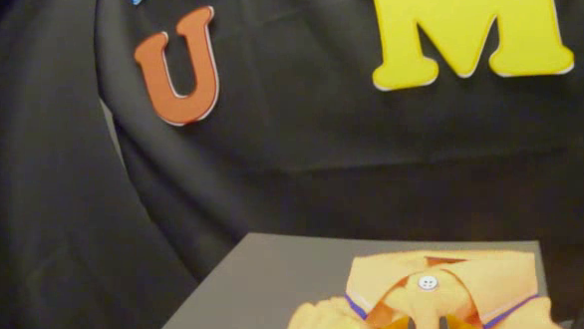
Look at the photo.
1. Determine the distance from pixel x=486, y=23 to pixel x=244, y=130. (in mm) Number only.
527
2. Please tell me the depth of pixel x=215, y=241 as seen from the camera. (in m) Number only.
0.932
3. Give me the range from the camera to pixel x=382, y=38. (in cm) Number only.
48.9
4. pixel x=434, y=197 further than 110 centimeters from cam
No
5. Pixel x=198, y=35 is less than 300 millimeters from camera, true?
No
